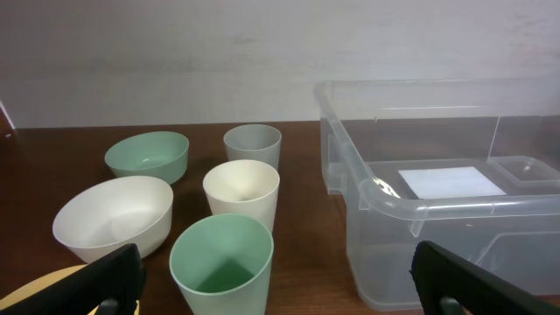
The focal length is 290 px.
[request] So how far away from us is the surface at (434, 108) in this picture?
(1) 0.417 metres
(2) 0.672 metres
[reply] 1
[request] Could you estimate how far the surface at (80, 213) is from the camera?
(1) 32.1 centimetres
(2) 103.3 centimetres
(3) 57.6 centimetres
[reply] 1
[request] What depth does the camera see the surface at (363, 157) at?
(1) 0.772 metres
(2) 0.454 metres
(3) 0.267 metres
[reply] 2
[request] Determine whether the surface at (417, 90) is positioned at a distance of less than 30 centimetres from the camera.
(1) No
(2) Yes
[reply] 1
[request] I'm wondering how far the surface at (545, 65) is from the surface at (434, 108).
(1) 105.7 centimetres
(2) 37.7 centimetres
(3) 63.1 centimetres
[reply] 2
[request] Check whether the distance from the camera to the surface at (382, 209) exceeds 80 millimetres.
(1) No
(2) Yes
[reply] 2
